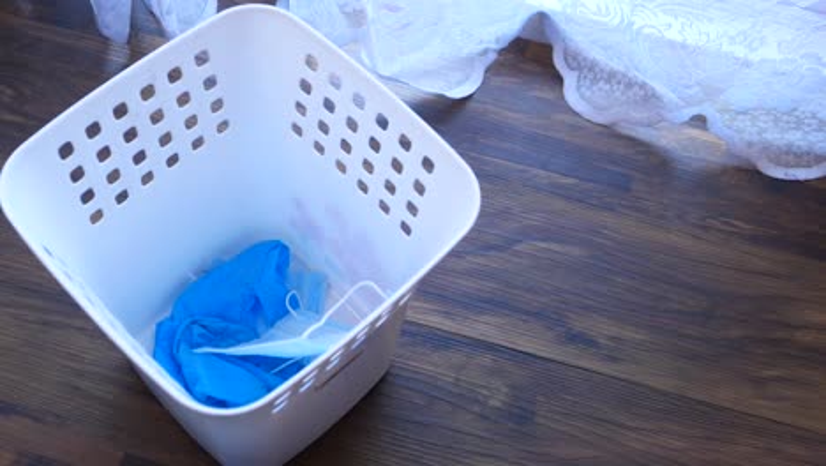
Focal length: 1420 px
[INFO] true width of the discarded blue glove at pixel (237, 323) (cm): 12.4
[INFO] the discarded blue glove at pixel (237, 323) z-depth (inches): 51.5
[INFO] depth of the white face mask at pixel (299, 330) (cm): 131.6
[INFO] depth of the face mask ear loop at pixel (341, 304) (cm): 131.0
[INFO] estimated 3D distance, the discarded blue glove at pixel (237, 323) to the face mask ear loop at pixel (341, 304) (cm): 9.8
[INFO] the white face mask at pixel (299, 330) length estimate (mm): 179
